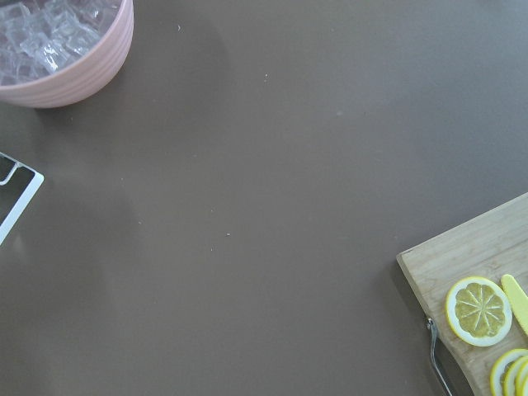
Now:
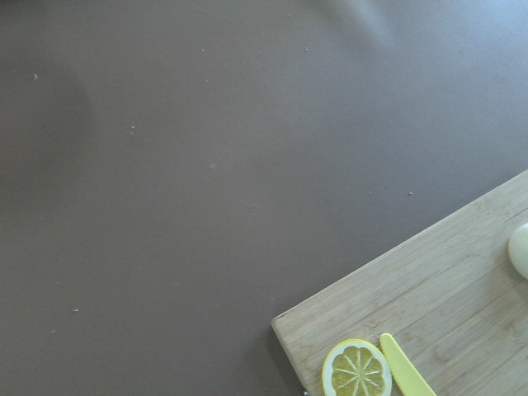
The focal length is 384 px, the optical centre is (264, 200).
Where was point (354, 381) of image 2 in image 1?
[476, 313]
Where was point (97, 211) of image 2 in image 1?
[240, 151]
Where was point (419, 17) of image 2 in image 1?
out of view
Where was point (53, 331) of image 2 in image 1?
[209, 249]
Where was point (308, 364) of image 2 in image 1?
[433, 294]
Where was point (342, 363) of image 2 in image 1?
[465, 296]
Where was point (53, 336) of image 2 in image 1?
[210, 253]
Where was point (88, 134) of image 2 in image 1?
[228, 81]
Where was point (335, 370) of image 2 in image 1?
[458, 301]
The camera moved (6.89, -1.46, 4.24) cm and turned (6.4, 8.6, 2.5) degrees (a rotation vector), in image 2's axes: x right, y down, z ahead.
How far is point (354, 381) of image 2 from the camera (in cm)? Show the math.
Match in image 1: (476, 313)
Lens distortion: small
Corrected for the turn = (476, 313) rotated by (-6.4, -8.6, -2.5) degrees = (418, 344)
Disparity in x = 418 - 354 = 64 px
Pixels from centre = 418 - 264 = 154 px
Depth = (focal length × move right - pixels from centre × move ahead) / disparity = (384 × 6.89 - 154 × 4.24) / 64 = (2645.76 - 652.96) / 64 = 1992.8 / 64 = 31.1 cm
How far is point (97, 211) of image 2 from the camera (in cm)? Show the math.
Match in image 1: (240, 151)
Lens distortion: small
Corrected for the turn = (240, 151) rotated by (-6.4, -8.6, -2.5) degrees = (180, 196)
Disparity in x = 180 - 97 = 83 px
Pixels from centre = 180 - 264 = -84 px
Depth = (focal length × move right - pixels from centre × move ahead) / disparity = (384 × 6.89 - (-84) × 4.24) / 83 = (2645.76 - (-356.16)) / 83 = 3001.92 / 83 = 36.2 cm
